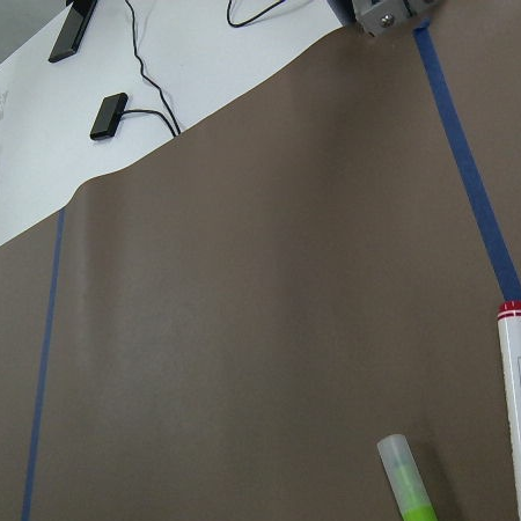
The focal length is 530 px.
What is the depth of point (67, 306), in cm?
49.9
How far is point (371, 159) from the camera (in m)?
0.36
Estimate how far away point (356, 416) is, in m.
0.30
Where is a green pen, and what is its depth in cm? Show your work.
Location: (415, 506)
Edge pixels: (396, 499), (424, 489)
Size in pixels = sqrt((424 - 396)^2 + (499 - 489)^2) = 30 px
Real size ≈ 1.5 cm
Depth = focal length * real size / size in pixels = 530 * 1.5 / 30 = 26.5 cm
